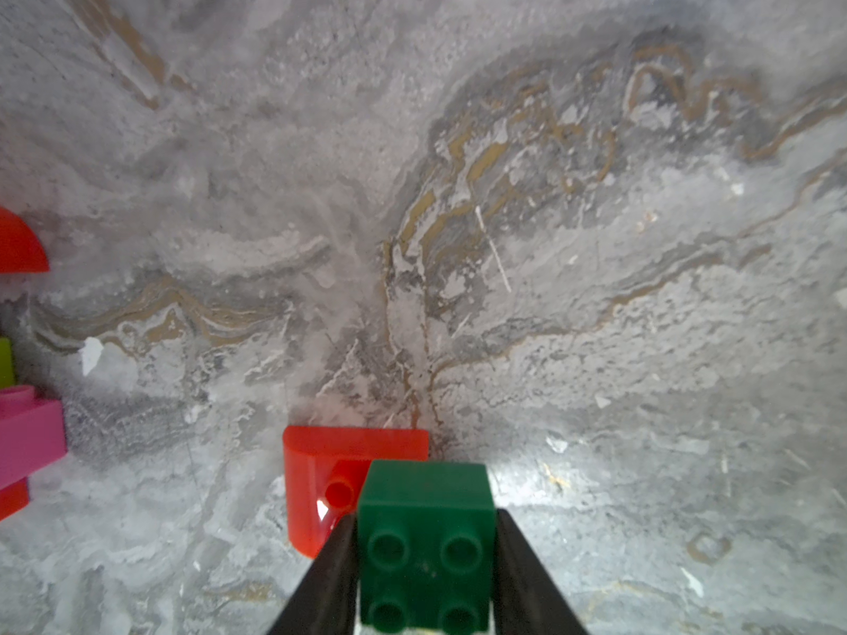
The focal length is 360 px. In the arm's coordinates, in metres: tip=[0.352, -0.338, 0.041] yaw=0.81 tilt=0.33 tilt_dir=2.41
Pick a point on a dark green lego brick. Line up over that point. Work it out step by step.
Dark green lego brick: pixel (426, 511)
Going straight down, the gripper lands at: (424, 527)
Gap right in the picture ≈ 0.000 m
Gap up in the picture ≈ 0.013 m
Picture right, in the arm's axes = (cos(yaw), sin(yaw)) = (cos(0.81), sin(0.81)) = (0.689, 0.724)
Picture up, in the arm's axes = (-sin(yaw), cos(yaw)) = (-0.724, 0.689)
Move = gap right × picture right + gap up × picture up = 0.000 × (0.689, 0.724) + 0.013 × (-0.724, 0.689) = (-0.009, 0.009) m
Target = tip + move = (0.352, -0.338) + (-0.009, 0.009) = (0.343, -0.329) m
Length of the move = √((-0.009)² + 0.009²) = 0.013 m
Lined up before the move (within 0.02 m)? 0.013 < 0.02, so yes
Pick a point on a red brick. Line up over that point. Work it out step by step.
Red brick: pixel (310, 482)
Going straight down, the gripper lands at: (424, 527)
Gap right in the picture ≈ -0.034 m
Gap up in the picture ≈ 0.005 m
Picture right, in the arm's axes = (cos(yaw), sin(yaw)) = (cos(0.81), sin(0.81)) = (0.689, 0.724)
Picture up, in the arm's axes = (-sin(yaw), cos(yaw)) = (-0.724, 0.689)
Move = gap right × picture right + gap up × picture up = -0.034 × (0.689, 0.724) + 0.005 × (-0.724, 0.689) = (-0.027, -0.021) m
Target = tip + move = (0.352, -0.338) + (-0.027, -0.021) = (0.325, -0.359) m
Length of the move = √((-0.027)² + (-0.021)²) = 0.034 m
Lined up before the move (within 0.02 m)? 0.034 ≥ 0.02, so no
